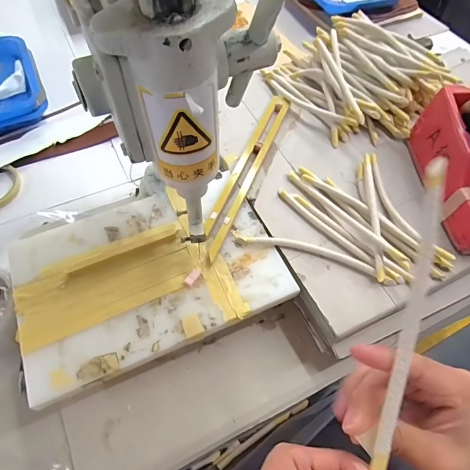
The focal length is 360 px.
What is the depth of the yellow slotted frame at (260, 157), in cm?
50.4
